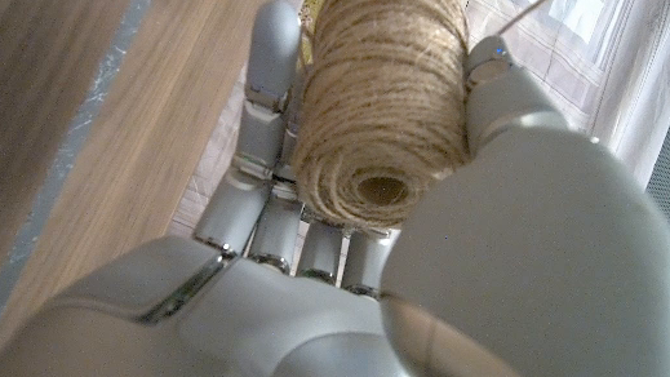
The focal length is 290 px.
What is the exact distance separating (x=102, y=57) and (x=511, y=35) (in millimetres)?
642

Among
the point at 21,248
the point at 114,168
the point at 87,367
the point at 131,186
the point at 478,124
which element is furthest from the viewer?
the point at 131,186

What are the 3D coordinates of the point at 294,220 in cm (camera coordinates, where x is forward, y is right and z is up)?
(11.8, -1.6, -1.2)

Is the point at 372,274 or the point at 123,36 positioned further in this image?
the point at 123,36

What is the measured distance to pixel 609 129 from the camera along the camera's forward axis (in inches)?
23.01

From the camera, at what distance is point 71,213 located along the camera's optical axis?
0.235 metres

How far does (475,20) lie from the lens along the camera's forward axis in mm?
555

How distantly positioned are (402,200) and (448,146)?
0.89 inches

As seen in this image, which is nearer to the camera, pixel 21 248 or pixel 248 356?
pixel 248 356

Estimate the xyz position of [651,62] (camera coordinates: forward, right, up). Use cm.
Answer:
(61.3, 67.5, 24.6)

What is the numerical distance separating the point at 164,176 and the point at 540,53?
2.266ft

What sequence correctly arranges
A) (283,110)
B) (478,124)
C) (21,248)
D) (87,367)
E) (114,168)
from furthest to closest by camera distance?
(114,168)
(21,248)
(283,110)
(478,124)
(87,367)

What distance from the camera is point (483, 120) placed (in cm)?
7.9

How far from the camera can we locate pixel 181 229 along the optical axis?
18.08 inches

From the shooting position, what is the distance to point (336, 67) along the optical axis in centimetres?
9.3

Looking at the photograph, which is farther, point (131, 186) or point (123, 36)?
point (131, 186)

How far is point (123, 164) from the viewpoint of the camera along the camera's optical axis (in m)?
0.276

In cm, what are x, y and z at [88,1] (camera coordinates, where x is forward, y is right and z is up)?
(18.3, -14.7, 10.2)

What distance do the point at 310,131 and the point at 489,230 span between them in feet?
0.195

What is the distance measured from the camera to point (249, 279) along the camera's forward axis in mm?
75

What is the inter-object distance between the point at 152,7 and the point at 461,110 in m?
0.256

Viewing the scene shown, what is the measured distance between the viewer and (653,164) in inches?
24.39

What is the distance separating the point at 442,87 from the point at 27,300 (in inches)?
12.67
